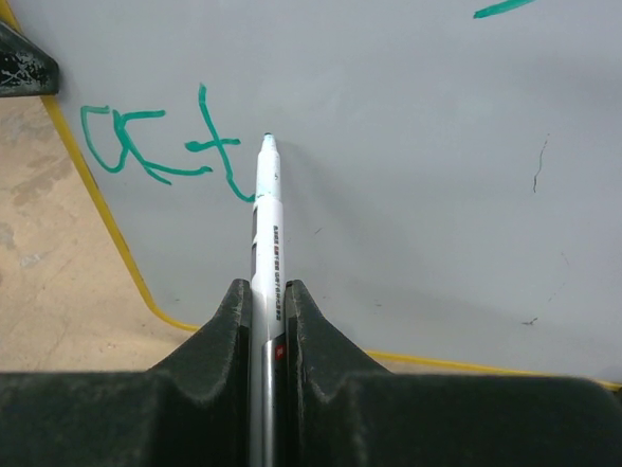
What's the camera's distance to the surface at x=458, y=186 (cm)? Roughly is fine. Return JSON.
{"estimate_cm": 18}
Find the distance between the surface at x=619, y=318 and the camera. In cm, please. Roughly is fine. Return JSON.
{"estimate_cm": 21}
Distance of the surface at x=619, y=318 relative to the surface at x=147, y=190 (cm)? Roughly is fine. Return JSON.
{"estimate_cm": 22}
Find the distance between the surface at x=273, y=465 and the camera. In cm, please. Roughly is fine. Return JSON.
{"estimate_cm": 9}
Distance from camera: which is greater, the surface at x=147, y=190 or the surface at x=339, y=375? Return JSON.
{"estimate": "surface at x=147, y=190"}
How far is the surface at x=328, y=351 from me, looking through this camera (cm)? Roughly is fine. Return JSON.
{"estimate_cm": 9}
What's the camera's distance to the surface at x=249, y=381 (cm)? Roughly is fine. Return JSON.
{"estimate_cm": 11}
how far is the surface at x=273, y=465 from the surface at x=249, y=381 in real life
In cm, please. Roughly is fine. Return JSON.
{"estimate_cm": 2}
